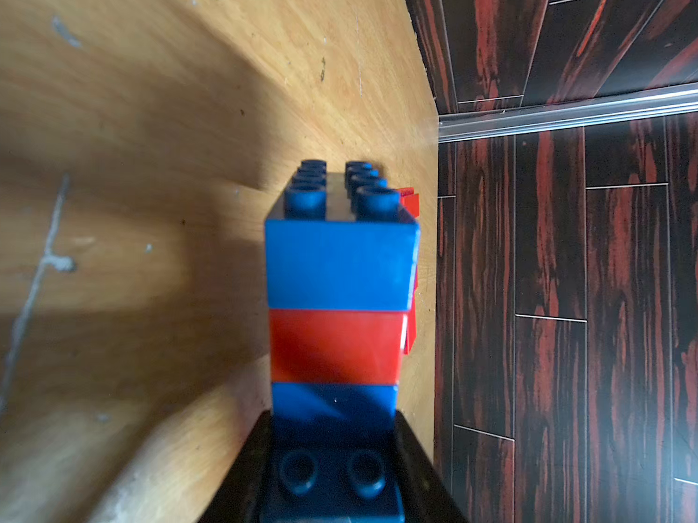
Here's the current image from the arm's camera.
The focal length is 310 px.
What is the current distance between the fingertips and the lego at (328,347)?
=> ~35 mm
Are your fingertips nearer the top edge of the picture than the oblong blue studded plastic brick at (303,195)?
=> No
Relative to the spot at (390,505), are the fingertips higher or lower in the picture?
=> Higher
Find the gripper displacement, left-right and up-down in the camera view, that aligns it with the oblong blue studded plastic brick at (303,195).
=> Left 5 mm and up 66 mm
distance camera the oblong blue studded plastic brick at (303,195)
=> ~68 mm
